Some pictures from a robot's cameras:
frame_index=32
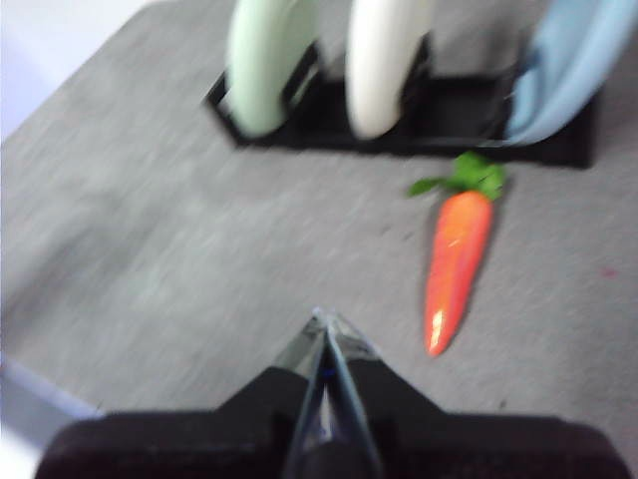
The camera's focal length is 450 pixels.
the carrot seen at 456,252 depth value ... 14.2 inches
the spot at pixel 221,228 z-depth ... 19.8 inches
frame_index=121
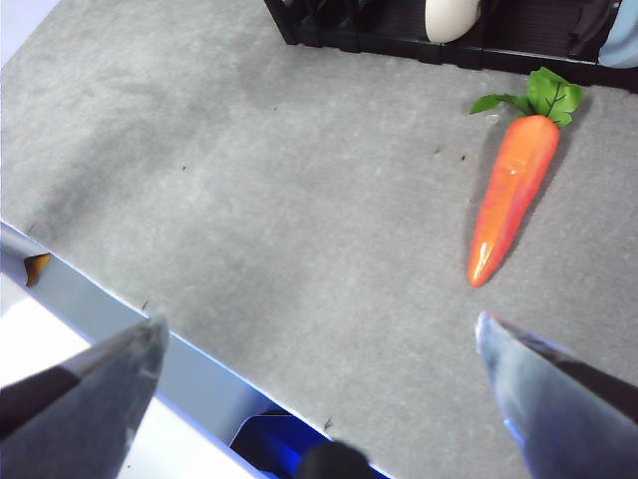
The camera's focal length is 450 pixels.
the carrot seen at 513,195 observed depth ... 13.3 inches
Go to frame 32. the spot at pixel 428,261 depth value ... 15.7 inches
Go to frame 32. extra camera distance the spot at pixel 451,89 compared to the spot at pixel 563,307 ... 6.7 inches
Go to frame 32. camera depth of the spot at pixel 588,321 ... 12.9 inches
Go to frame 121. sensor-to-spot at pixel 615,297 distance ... 12.3 inches
